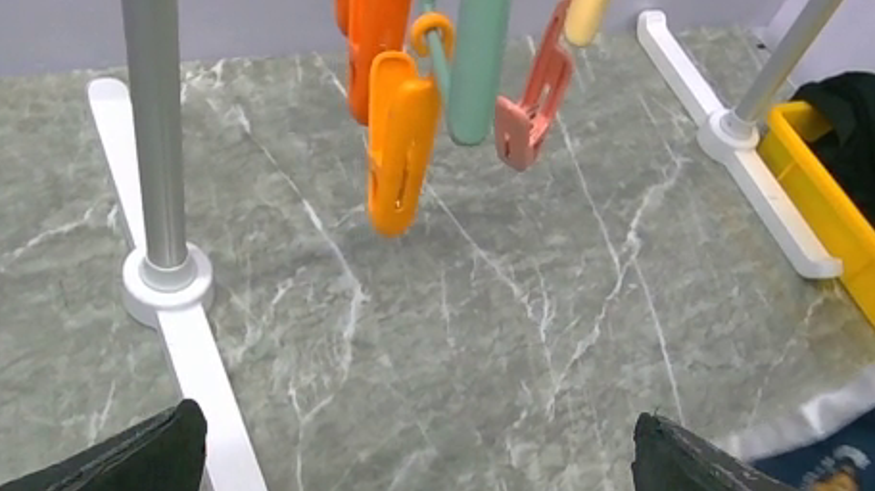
fingers to the pale orange clip at [403, 102] how far
Roughly is fine.
11 cm.
